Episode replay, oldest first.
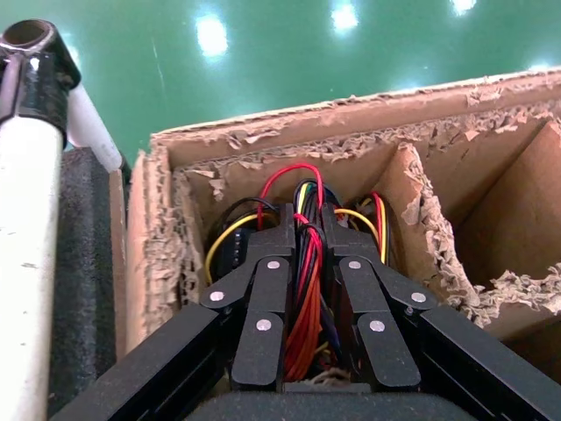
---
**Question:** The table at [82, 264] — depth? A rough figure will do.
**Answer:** About 23cm.

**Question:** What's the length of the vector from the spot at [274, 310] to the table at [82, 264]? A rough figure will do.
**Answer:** About 17cm.

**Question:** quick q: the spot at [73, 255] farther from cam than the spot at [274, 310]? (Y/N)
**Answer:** Y.

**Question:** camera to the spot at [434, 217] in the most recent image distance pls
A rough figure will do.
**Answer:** About 15cm.

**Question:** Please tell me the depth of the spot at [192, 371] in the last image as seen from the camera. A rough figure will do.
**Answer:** About 9cm.

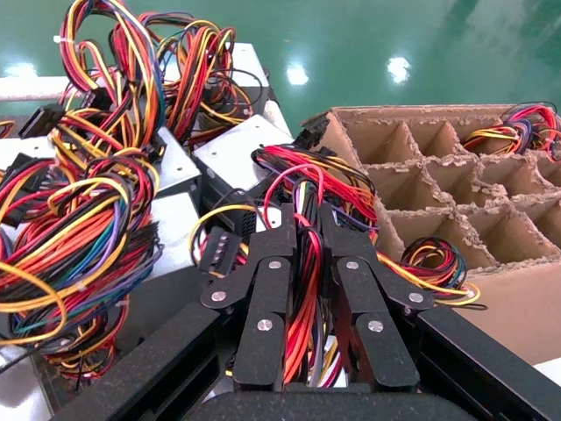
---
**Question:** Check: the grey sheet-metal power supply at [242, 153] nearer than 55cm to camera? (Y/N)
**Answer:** Y.

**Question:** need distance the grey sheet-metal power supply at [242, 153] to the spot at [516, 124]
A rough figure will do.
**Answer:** About 41cm.

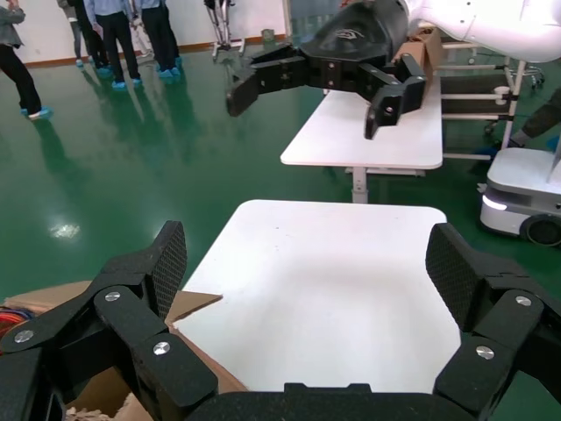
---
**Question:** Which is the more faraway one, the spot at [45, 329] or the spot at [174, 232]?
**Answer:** The spot at [174, 232].

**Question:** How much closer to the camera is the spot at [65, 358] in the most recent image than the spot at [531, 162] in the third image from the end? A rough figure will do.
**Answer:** 10cm.

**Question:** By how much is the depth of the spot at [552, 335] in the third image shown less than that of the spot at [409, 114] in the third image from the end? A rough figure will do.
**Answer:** 7cm.

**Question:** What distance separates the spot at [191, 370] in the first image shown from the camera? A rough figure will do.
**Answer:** About 9cm.

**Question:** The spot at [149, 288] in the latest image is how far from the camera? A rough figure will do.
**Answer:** About 12cm.

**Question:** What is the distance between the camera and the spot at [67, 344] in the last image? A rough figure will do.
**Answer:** About 9cm.

